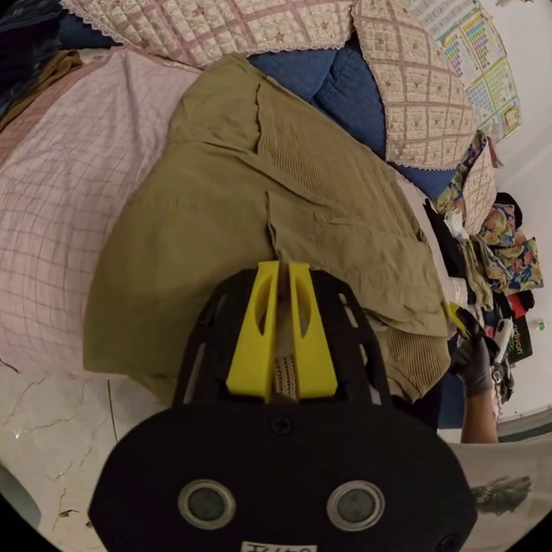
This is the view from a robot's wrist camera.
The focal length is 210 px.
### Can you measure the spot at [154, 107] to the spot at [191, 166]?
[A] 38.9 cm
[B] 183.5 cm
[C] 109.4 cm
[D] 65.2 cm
[A] 38.9 cm

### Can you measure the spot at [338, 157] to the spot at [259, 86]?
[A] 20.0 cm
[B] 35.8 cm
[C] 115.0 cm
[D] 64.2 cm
[D] 64.2 cm

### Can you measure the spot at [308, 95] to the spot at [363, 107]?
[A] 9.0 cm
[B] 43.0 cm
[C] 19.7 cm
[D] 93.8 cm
[B] 43.0 cm

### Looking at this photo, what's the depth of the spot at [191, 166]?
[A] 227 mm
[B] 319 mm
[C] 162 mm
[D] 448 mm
[D] 448 mm

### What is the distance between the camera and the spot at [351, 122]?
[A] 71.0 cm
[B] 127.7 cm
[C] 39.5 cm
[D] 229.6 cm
[B] 127.7 cm

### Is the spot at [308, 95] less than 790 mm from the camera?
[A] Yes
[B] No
[B] No

